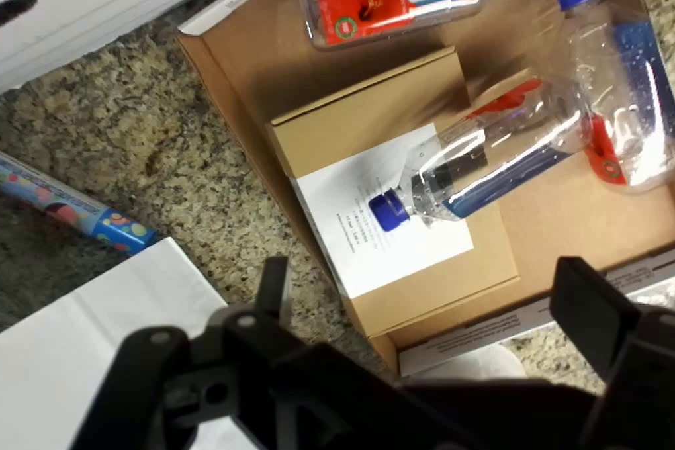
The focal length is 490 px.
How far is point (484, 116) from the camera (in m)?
0.37
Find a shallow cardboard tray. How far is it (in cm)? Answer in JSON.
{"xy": [576, 210], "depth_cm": 46.0}
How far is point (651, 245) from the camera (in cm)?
47.0
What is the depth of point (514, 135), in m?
0.37
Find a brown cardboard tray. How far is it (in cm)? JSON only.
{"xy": [609, 214], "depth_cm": 46.0}
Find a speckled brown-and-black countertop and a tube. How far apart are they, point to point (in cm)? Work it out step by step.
Speckled brown-and-black countertop: at (198, 174), depth ~ 48.8 cm
Tube: at (43, 188), depth ~ 47.6 cm
Gap in the image plane ~ 15.0 cm
Depth gap = 48.8 - 47.6 = 1.2 cm
Distance = sqrt(gap in the image plane**2 + depth gap**2) = sqrt(15.0**2 + 1.2**2) = 15.0 cm
